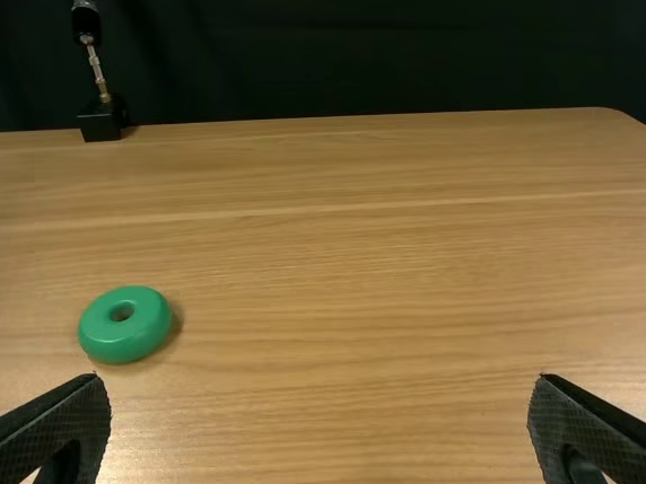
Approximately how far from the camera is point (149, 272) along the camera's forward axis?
1.139 ft

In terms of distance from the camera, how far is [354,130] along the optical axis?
0.565 m

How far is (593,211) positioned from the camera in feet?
1.345

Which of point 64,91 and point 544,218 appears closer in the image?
point 544,218

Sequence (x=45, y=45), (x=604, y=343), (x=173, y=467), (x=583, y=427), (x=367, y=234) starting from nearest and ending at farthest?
(x=583, y=427) < (x=173, y=467) < (x=604, y=343) < (x=367, y=234) < (x=45, y=45)

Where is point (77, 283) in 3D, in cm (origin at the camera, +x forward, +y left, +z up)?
(33.7, 19.2, -3.3)

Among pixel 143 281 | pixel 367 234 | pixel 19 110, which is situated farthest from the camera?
pixel 19 110

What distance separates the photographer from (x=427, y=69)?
66.2cm

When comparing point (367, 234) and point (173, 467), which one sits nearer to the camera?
point (173, 467)

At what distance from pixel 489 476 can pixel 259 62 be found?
609 mm

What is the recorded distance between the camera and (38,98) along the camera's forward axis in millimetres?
678

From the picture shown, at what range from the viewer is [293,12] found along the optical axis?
0.617 metres

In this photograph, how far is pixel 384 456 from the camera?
0.229m

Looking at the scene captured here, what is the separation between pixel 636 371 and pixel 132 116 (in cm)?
71.3

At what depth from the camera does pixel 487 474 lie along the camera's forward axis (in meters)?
0.221

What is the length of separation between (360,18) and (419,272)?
1.455 ft

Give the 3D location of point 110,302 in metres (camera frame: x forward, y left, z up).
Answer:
(0.292, 0.143, -0.041)

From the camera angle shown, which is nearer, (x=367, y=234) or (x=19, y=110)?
(x=367, y=234)

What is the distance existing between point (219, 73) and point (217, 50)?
0.112 ft

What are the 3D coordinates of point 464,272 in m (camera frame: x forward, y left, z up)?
(0.344, -0.110, -0.024)

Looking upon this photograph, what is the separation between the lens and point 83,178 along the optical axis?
473 millimetres

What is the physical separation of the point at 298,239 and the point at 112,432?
201 millimetres

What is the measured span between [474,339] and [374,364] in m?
0.071
